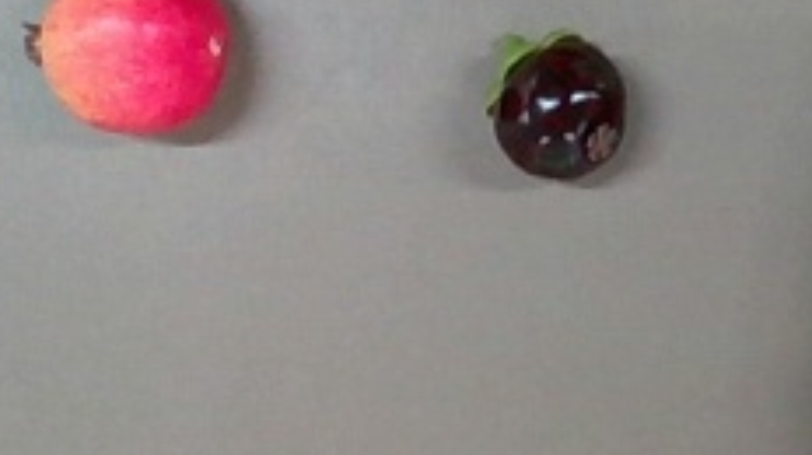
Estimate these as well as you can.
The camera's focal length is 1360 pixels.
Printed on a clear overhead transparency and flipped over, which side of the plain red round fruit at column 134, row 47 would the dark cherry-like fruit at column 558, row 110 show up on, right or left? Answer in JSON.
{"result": "left"}

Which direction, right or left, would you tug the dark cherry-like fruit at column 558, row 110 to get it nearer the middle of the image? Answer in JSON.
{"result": "left"}

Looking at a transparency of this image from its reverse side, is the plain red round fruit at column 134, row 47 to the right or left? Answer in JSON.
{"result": "right"}

